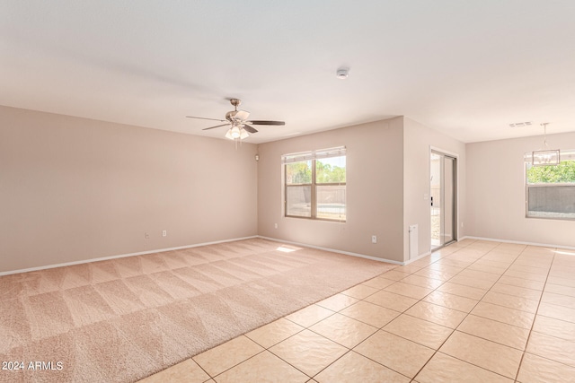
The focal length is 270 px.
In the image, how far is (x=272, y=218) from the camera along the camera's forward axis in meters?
6.70

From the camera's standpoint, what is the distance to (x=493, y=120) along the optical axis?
464 centimetres

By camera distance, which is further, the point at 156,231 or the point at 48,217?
the point at 156,231

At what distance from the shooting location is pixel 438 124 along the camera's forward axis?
16.2ft

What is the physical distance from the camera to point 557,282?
3.58 metres

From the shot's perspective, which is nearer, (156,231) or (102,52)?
(102,52)

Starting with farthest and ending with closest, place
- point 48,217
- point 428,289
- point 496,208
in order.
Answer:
point 496,208 > point 48,217 > point 428,289

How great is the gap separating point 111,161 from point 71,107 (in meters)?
1.11

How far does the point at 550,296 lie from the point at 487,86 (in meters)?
2.54

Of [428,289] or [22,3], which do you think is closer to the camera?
[22,3]

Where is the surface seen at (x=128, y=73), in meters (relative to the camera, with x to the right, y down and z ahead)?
(-1.67, -1.23, 2.85)

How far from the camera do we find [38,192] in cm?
419

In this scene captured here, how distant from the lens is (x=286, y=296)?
319cm

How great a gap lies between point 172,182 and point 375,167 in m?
3.98

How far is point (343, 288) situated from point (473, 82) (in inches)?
111

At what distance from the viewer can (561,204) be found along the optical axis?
563 centimetres

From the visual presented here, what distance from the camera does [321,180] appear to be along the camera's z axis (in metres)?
5.79

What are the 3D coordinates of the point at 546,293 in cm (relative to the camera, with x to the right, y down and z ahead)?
(307, 121, 323)

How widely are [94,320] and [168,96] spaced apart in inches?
104

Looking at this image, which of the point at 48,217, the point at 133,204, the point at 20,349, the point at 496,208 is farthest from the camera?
the point at 496,208

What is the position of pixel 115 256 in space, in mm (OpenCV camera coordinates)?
(-3071, 1171, 4863)

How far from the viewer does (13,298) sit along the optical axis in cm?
309

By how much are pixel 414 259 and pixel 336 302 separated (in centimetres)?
236
